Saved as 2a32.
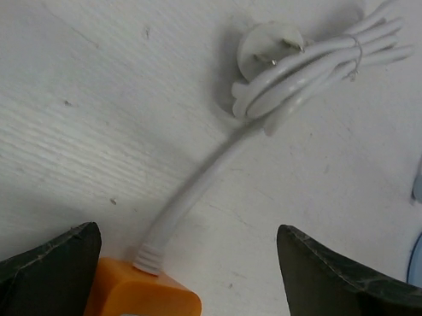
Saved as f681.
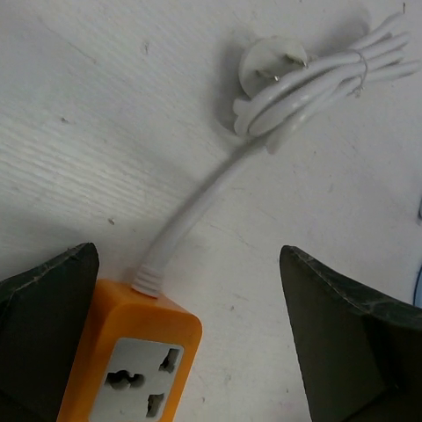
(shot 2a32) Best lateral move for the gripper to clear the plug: right.
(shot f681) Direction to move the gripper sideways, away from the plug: right.
